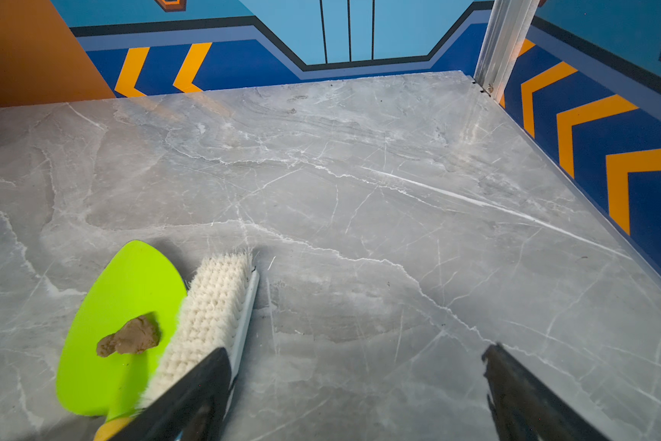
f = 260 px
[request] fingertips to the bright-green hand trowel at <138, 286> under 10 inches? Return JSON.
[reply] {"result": true}
